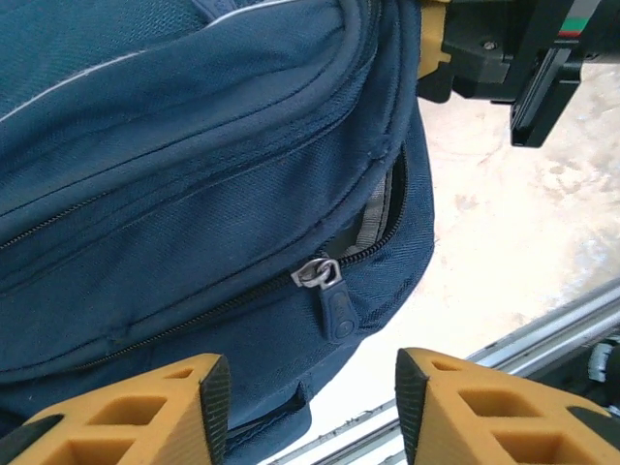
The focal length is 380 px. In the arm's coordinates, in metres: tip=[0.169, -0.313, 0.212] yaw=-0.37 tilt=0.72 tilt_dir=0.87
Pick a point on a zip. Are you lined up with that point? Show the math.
Zip: at (263, 290)
Going straight down, the gripper lands at: (278, 353)
Offset right in the image ~ -0.008 m
Offset up in the image ~ 0.021 m
Image right, in the arm's axes = (cos(yaw), sin(yaw)) = (cos(-0.37), sin(-0.37)) = (0.932, -0.362)
Image up, in the arm's axes = (-sin(yaw), cos(yaw)) = (0.362, 0.932)
Move = offset right * image right + offset up * image up = -0.008 * (0.932, -0.362) + 0.021 * (0.362, 0.932) = (0.000, 0.022) m
Target = tip + move = (0.169, -0.313) + (0.000, 0.022) = (0.169, -0.291) m
Distance to move = sqrt(0.000**2 + 0.022**2) = 0.022 m
Lined up (within 0.02 m)? 0.022 >= 0.02, so no
